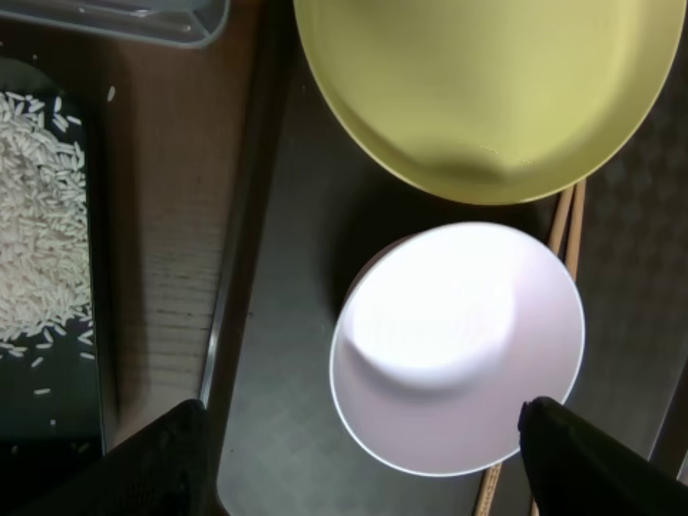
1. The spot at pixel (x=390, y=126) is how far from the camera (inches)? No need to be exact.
9
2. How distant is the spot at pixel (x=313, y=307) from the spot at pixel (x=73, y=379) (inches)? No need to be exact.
5
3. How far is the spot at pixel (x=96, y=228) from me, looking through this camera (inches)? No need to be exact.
8
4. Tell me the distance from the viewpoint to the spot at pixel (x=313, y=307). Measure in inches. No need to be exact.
9
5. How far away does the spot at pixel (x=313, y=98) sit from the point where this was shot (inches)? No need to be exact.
9
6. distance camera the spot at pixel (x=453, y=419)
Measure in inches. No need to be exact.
10
